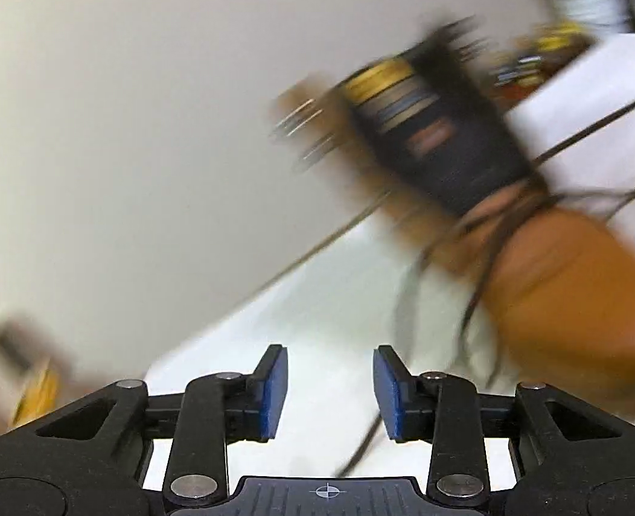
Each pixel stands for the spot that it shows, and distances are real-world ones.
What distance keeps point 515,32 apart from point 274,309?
1984 mm

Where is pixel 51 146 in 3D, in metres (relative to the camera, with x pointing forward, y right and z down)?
(1.401, -0.978, -0.400)

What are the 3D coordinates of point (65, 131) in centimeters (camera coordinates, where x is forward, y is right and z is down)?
(140.2, -91.8, -45.2)

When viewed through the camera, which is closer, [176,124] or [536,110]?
[536,110]

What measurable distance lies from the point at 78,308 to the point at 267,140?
104.9 centimetres

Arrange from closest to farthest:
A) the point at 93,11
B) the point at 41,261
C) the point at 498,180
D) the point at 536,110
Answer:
the point at 498,180 < the point at 536,110 < the point at 93,11 < the point at 41,261

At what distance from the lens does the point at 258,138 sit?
1677mm

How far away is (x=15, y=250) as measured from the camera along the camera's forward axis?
1499 millimetres

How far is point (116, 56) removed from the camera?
1368 millimetres

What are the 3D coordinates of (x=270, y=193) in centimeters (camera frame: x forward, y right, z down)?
(177.8, -19.0, -25.7)

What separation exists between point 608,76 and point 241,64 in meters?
1.363

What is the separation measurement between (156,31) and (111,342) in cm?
129.1

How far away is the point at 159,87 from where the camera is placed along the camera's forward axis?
1476 mm

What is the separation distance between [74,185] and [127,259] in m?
0.369

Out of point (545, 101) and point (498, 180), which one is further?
point (545, 101)

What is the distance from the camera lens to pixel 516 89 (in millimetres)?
1764

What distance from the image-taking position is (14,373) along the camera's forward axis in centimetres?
169.2

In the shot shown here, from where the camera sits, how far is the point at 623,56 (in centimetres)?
46.5

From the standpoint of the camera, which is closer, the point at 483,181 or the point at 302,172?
the point at 483,181

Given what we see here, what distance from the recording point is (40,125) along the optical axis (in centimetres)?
135.4

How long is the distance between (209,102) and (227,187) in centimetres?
34.0

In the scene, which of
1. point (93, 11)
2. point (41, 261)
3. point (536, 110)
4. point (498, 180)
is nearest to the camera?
point (498, 180)

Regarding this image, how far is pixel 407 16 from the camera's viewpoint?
1.651 m
